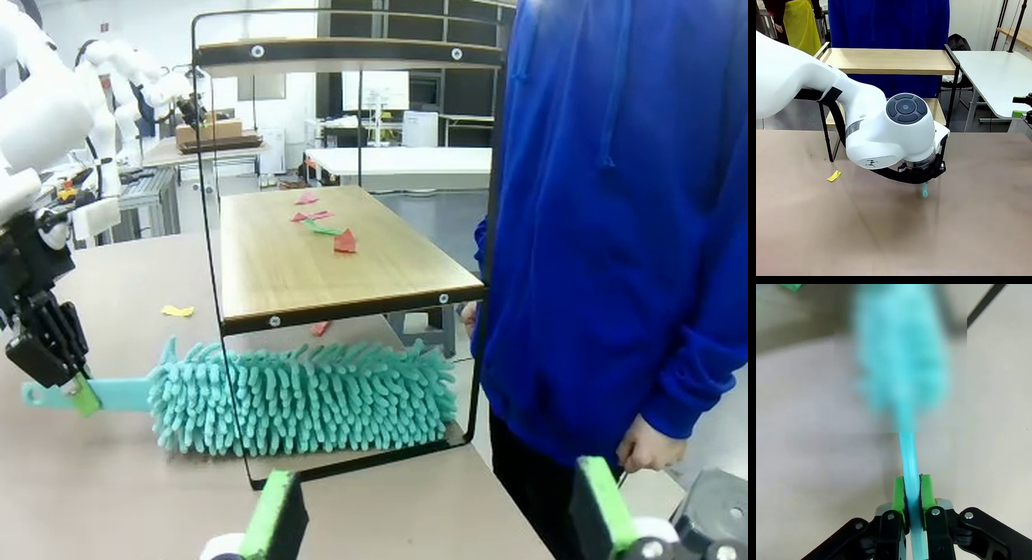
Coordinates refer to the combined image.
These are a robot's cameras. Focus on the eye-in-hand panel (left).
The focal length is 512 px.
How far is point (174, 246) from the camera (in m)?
0.953
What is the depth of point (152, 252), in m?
0.927
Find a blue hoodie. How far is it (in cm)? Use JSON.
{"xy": [644, 188], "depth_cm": 37.8}
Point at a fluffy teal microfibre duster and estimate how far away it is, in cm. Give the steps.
Location: (303, 398)
Endpoints: (302, 454), (302, 346)
Span in pixels = 454 - 346 = 108 px
True span ≈ 10.0 cm
Depth = focal length · true span / span in pixels = 512 · 10.0 / 108 = 47.4 cm
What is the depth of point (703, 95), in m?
0.323
